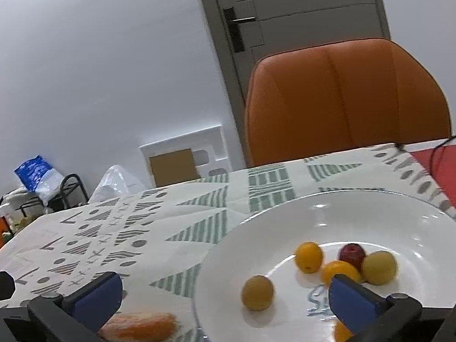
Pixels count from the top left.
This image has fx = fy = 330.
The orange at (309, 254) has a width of 2.3 centimetres.
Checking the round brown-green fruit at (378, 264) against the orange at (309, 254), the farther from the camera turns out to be the orange.
